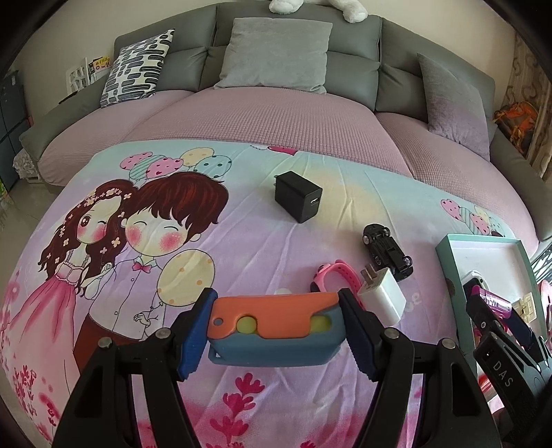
If the image were rotated by two quarter turns, would the black toy car sit on the right or left?

left

Working right-to-left across the frame, which of the orange-and-blue block at pixel (274, 328) and the black toy car gets handled last, the orange-and-blue block at pixel (274, 328) or the black toy car?

the orange-and-blue block

Printing this photo line by line beginning at the top, would the black charger start printing later than the pink watch?

no

In 'the pink watch is ___ the camera than the orange-and-blue block at pixel (274, 328)', which phrase, closer to or farther from, would make the sentence right?

farther from

